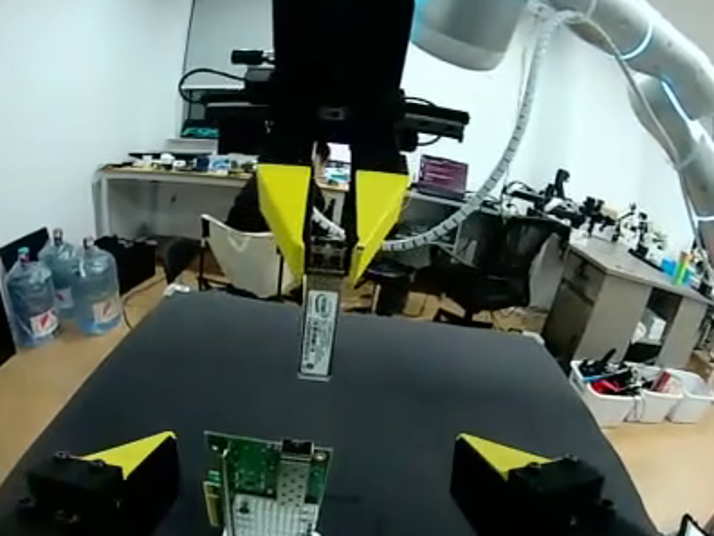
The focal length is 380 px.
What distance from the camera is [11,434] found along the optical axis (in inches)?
34.38

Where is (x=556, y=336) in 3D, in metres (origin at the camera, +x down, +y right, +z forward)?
(0.355, 1.123, 1.890)

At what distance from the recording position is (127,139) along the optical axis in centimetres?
241.9

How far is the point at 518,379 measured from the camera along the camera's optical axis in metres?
0.52

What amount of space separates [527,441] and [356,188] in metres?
0.39

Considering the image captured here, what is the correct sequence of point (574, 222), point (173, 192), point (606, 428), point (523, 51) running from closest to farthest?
point (606, 428) → point (574, 222) → point (523, 51) → point (173, 192)

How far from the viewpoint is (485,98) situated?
269.5cm

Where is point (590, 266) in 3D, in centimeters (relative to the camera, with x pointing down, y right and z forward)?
(-3.5, 121.6, 170.4)

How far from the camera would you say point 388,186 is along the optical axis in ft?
0.58

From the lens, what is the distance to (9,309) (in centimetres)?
127.6

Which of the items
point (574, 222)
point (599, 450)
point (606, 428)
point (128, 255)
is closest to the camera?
point (599, 450)

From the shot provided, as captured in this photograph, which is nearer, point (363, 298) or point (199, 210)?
point (363, 298)

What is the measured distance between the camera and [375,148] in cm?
19.6

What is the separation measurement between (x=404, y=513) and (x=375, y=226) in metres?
0.27

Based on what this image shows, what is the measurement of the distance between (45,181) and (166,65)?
153.7 cm

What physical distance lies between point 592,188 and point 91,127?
3.81 metres

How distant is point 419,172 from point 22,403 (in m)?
2.71

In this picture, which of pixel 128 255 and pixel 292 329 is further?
pixel 128 255

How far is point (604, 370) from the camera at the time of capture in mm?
1591

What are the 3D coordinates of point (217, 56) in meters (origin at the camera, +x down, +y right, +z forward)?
(-1.835, -1.125, 2.724)

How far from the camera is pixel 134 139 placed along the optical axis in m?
2.50

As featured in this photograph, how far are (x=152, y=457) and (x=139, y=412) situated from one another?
1.089 ft

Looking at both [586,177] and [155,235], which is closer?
[586,177]
